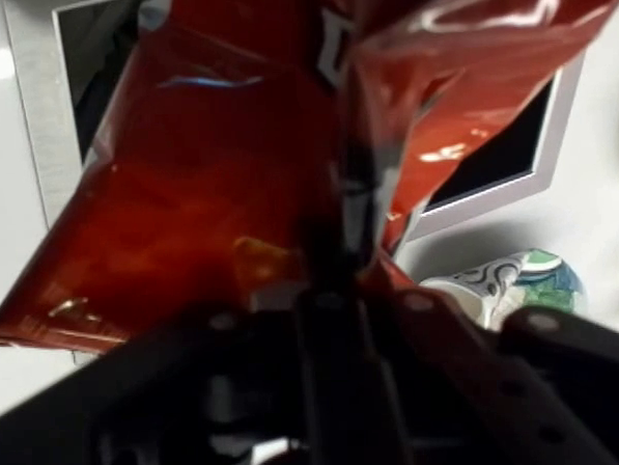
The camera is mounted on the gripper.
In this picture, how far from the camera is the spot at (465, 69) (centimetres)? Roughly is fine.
About 13 centimetres.
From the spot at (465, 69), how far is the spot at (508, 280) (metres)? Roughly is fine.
I'd say 0.32 metres.
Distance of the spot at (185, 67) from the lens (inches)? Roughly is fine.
The spot at (185, 67) sits about 5 inches away.
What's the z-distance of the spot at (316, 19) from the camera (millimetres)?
That's 131 millimetres.
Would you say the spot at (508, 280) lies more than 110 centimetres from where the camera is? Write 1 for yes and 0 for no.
0
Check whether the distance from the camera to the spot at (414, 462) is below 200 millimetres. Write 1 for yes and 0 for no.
1
